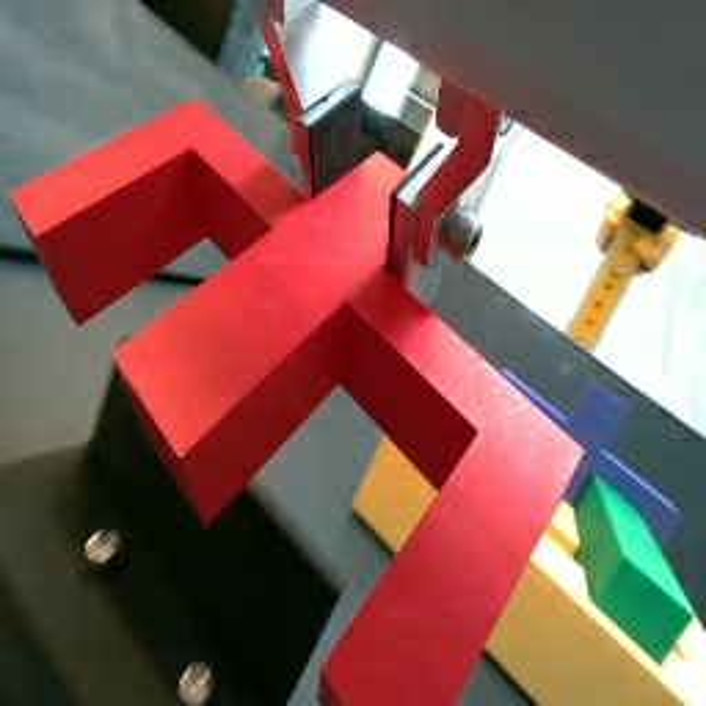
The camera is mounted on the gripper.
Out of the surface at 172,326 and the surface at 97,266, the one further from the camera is the surface at 97,266.
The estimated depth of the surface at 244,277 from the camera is 4.6 inches.
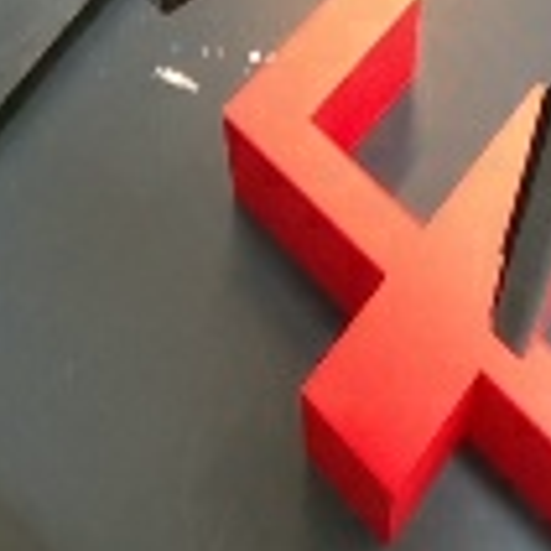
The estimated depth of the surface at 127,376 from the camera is 9.3 inches.
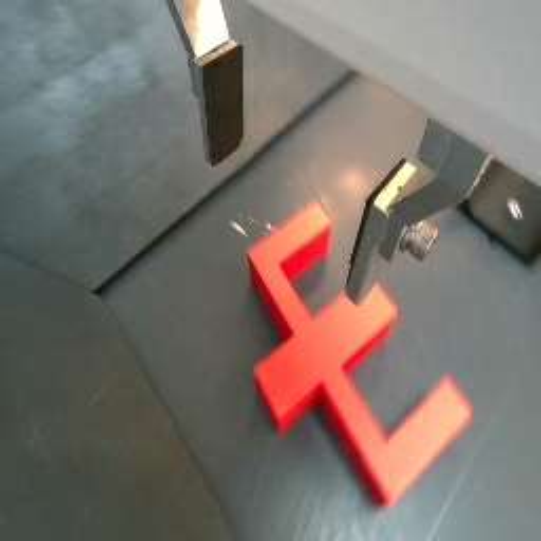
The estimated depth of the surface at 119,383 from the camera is 8.7 inches.
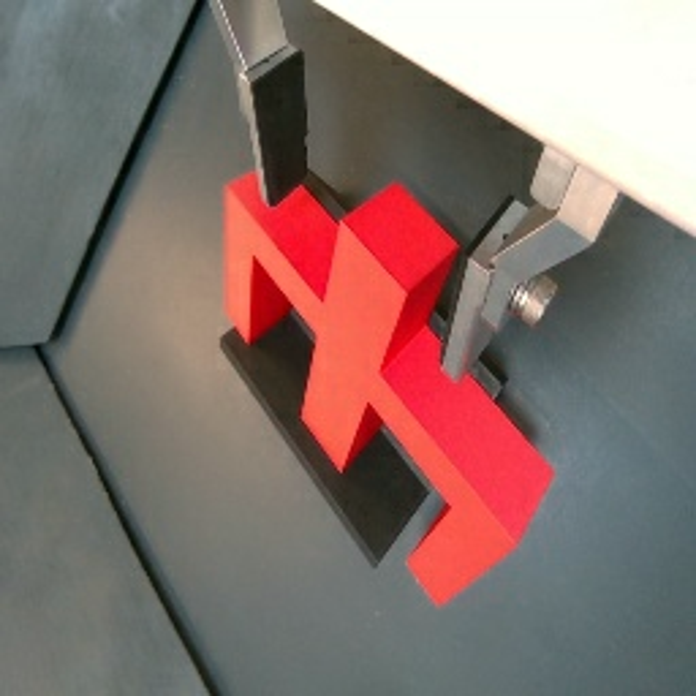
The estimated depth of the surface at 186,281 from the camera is 11.4 inches.
